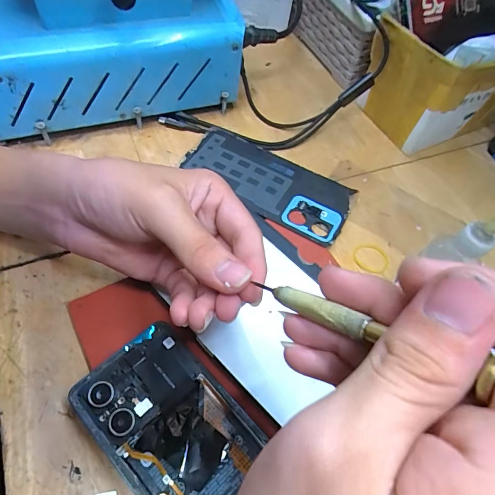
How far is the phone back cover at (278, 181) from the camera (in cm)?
33.1
